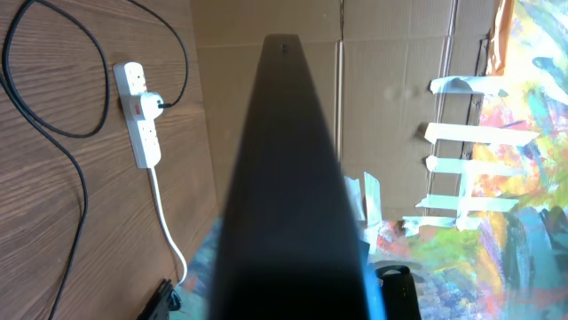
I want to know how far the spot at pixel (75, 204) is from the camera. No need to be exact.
44 cm

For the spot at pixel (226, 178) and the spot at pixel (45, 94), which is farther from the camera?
the spot at pixel (226, 178)

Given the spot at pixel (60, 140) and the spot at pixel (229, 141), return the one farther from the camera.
the spot at pixel (229, 141)

